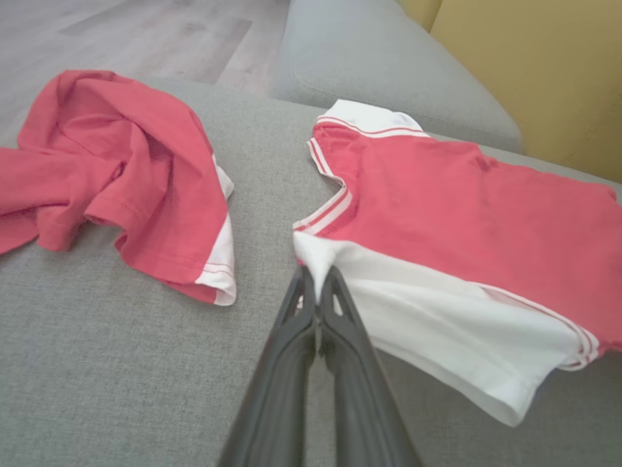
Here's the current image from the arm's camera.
I want the depth gap: how far behind pixel [91, 366] is the crumpled shirt located at [96, 162]?
a: 0.052 meters b: 0.027 meters c: 0.014 meters d: 0.008 meters
a
Is pixel [203, 76] more than 2 meters from where the picture was taken?
a: Yes b: No
b
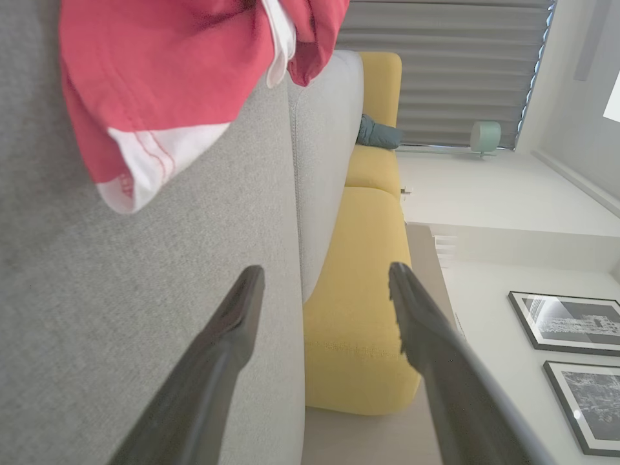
I want the depth gap: how far behind the garment located at [168, 84] is pixel [575, 177]?
a: 5.526 meters b: 2.554 meters
b
Is pixel [119, 174] more than 0.063 meters from where the picture was taken?
a: Yes b: No
a
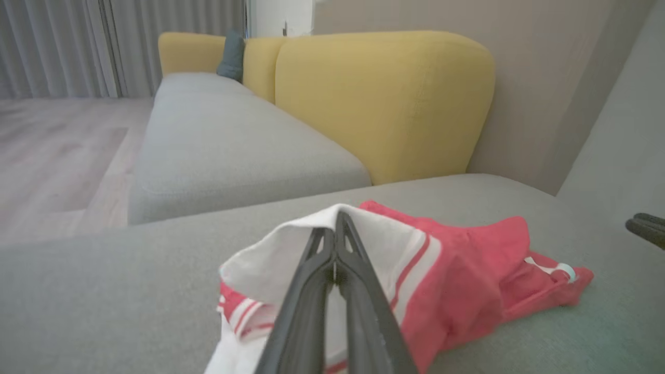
Is pixel [133, 97] more than 6 meters from where the picture was taken?
a: Yes b: No
b
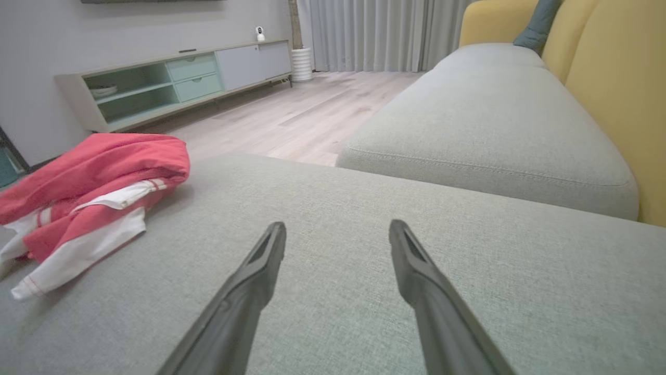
Is the garment located at [94, 182] more than 0.1 meters from where the picture was taken?
a: No b: Yes
b
